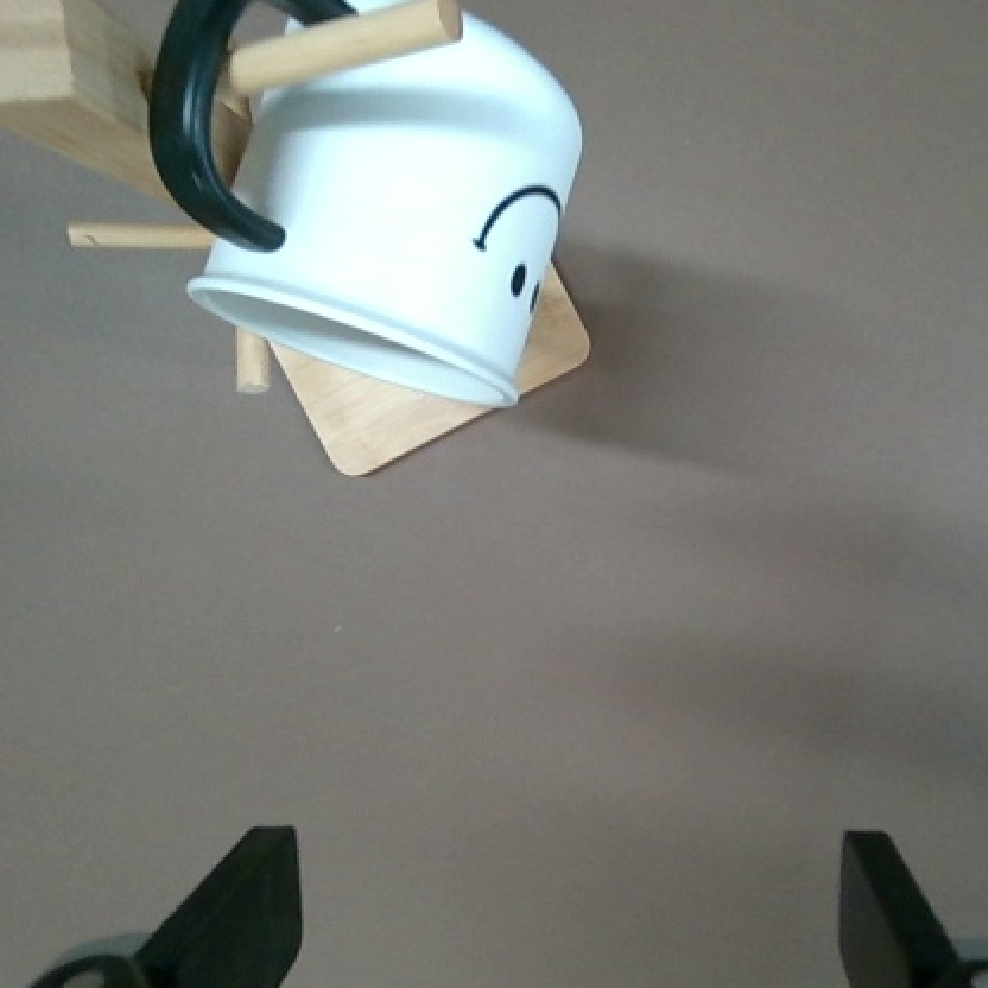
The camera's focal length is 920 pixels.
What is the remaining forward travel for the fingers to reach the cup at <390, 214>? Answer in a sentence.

Ignoring sideways offset, the cup at <390, 214> is ahead of the fingertips along the tool axis by 7.7 cm.

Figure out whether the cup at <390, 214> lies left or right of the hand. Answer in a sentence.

The lateral correction needed for the cup at <390, 214> is to the left.

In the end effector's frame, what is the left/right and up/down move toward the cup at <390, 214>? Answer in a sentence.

The sideways and vertical offset from the gripper's axis to the cup at <390, 214> is 4.9 cm to the left and 13.5 cm up.

